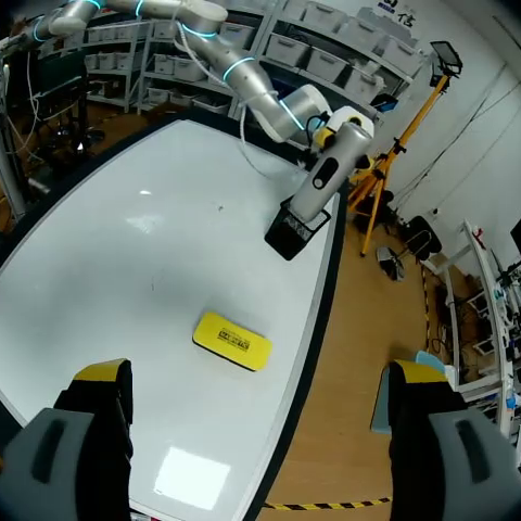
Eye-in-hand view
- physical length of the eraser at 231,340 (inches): 4.4
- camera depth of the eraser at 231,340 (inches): 12.1
